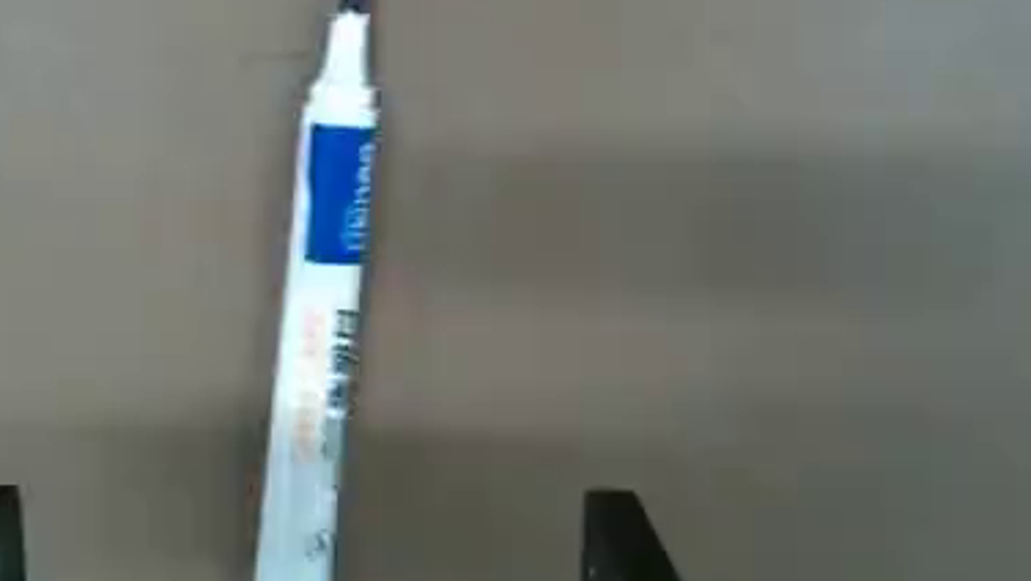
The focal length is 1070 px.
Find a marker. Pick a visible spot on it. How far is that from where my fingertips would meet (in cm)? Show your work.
Where the fingertips would meet: pixel (307, 516), depth ≈ 15.6 cm
Marker: pixel (319, 324), depth ≈ 21.9 cm
Forward = object depth − fingertip depth = 21.9 − 15.6 = 6.3 cm
Right of the fingertips ≈ -0.1 cm
Down from the fingertips ≈ -1.9 cm
Distance = √(forward² + right² + down²) = √(6.3² + (-0.1)² + (-1.9)²) = 6.6 cm
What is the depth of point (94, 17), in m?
0.224
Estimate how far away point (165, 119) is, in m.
0.225
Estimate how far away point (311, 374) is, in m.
0.219
